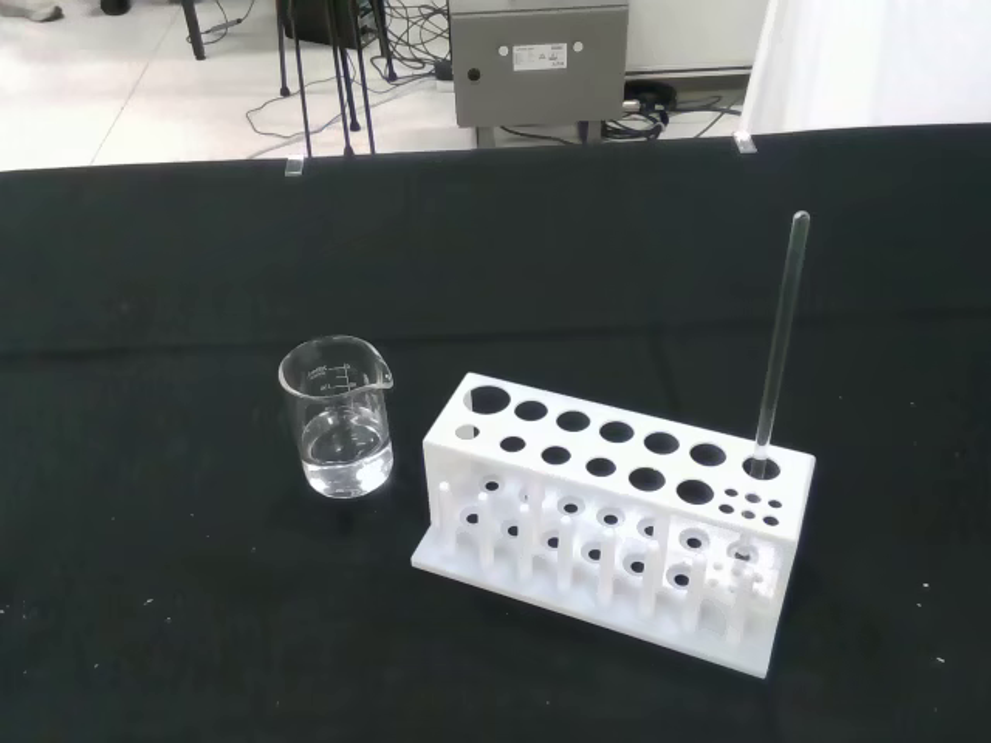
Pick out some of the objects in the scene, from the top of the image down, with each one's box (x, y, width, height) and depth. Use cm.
1. grey metal box: [449, 0, 180, 127], 241.4 cm
2. glass stirring rod: [749, 211, 61, 269], 49.7 cm
3. glass beaker: [279, 336, 114, 162], 67.7 cm
4. white test tube rack: [412, 375, 402, 301], 57.0 cm

